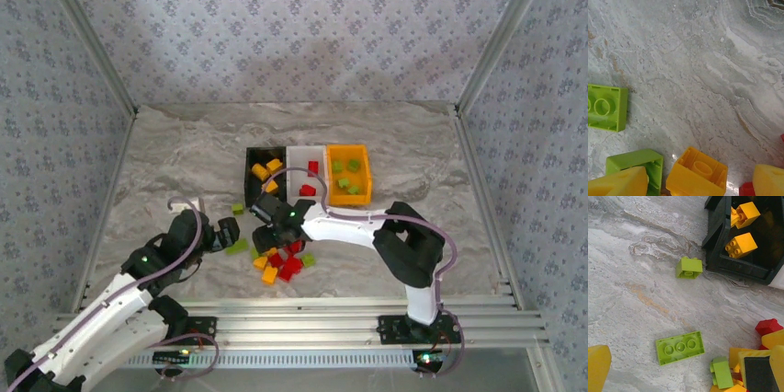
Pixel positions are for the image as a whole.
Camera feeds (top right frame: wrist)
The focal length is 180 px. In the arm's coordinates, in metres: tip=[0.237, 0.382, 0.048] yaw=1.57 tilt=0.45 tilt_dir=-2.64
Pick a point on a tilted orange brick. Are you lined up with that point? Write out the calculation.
Tilted orange brick: at (697, 181)
Where the gripper would land: (703, 166)
Offset right in the image ~ -0.001 m
Offset up in the image ~ -0.005 m
Image right, in the arm's axes = (cos(yaw), sin(yaw)) = (cos(1.57), sin(1.57)) = (0.001, 1.000)
Image up, in the arm's axes = (-sin(yaw), cos(yaw)) = (-1.000, 0.001)
Move = offset right * image right + offset up * image up = -0.001 * (0.001, 1.000) + (-0.005) * (-1.000, 0.001) = (0.005, -0.001) m
Goal = tip + move = (0.237, 0.382) + (0.005, -0.001) = (0.242, 0.381) m
Distance to move = sqrt(0.005**2 + (-0.001)**2) = 0.005 m
Lined up (within 0.02 m)? 0.005 < 0.02, so yes
